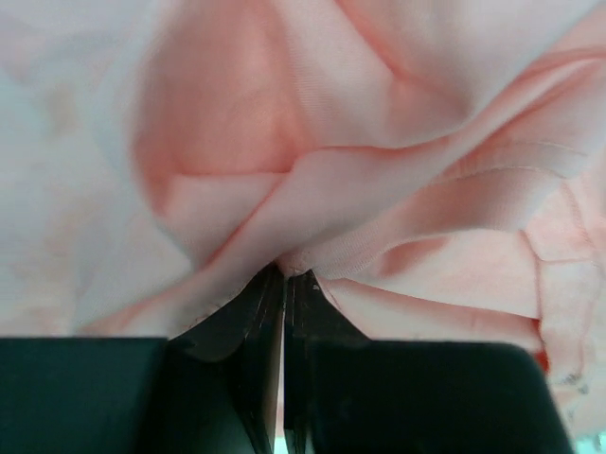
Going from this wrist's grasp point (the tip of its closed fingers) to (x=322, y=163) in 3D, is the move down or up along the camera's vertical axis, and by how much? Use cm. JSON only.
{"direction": "up", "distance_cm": 4.0}

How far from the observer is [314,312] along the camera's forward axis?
94 millimetres

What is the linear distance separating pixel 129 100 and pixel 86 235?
0.199ft

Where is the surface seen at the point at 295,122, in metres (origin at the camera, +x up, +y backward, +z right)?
(0.036, -0.121, -0.001)

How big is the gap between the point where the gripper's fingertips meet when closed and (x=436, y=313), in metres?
0.075

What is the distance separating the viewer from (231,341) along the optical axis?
0.245 feet

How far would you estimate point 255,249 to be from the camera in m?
0.132

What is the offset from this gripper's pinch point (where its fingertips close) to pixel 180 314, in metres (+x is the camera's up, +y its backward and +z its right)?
(-0.018, -0.006, -0.045)

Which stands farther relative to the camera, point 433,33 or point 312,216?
point 312,216

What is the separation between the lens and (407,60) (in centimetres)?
11.0

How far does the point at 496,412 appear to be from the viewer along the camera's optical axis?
1.17 inches

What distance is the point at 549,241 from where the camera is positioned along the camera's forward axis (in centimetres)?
15.1

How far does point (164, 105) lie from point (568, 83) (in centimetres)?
12.7

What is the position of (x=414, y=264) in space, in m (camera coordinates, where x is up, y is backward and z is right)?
(-0.013, -0.148, 0.046)

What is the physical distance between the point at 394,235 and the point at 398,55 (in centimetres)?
6.2

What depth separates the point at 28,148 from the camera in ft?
0.429

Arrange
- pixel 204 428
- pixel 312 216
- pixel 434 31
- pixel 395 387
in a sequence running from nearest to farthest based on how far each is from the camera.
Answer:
pixel 395 387, pixel 204 428, pixel 434 31, pixel 312 216

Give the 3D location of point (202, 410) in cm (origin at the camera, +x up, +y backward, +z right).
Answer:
(-2.6, -5.3, -1.4)

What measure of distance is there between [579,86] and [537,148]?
21mm

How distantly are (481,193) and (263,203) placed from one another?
74 mm

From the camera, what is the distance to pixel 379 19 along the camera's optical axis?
10.4 cm

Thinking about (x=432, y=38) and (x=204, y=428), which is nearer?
(x=204, y=428)

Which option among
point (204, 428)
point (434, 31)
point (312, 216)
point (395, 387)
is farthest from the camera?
point (312, 216)

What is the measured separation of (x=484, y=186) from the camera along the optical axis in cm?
12.5

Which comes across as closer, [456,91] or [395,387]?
[395,387]

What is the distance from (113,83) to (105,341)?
104 mm

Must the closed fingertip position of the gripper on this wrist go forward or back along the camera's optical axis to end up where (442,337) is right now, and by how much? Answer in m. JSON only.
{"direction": "forward", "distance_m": 0.025}
